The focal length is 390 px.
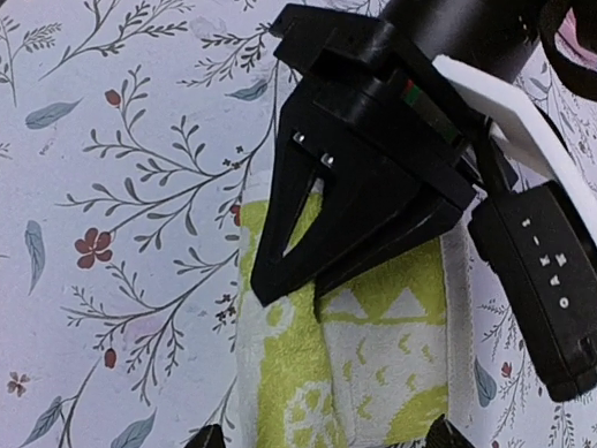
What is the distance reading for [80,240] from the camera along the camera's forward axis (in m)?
0.156

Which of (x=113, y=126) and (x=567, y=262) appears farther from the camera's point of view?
(x=113, y=126)

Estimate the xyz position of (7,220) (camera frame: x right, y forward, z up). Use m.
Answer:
(-0.132, 0.145, 0.003)

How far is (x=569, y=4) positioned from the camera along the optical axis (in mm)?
102

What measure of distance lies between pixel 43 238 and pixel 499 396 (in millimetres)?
277

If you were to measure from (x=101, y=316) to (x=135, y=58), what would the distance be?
0.135 m

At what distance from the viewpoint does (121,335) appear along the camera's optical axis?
0.499 ft

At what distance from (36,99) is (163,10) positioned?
0.303 feet

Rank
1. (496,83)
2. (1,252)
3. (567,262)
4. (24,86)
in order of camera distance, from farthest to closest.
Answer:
(24,86) > (1,252) > (496,83) > (567,262)

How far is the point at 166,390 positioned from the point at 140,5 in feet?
0.697

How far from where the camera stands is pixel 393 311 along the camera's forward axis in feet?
0.603

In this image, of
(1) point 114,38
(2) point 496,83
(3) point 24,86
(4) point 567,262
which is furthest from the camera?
(1) point 114,38

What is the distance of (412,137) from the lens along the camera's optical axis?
10.6 cm

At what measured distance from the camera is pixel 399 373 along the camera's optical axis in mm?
173

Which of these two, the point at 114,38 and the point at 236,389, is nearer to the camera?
the point at 236,389

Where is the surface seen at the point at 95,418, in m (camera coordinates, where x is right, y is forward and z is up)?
(-0.087, 0.137, -0.080)

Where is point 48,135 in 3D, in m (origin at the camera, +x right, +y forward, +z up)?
(-0.121, 0.162, 0.044)

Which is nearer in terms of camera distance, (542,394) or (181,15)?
(181,15)

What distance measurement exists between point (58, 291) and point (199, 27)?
0.544 feet

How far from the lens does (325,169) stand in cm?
15.7

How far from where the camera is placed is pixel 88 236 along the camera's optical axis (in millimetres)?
158

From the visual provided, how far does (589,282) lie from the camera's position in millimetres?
63

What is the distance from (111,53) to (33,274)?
4.81 inches
